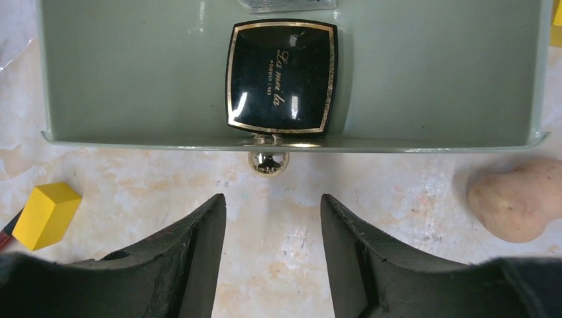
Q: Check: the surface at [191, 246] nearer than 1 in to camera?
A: Nope.
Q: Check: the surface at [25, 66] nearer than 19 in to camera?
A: Yep.
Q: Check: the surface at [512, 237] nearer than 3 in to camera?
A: Nope.
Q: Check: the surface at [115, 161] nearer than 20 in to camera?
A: Yep.
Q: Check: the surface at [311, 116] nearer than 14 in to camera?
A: Yep.
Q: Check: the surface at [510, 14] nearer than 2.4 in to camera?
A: Nope.
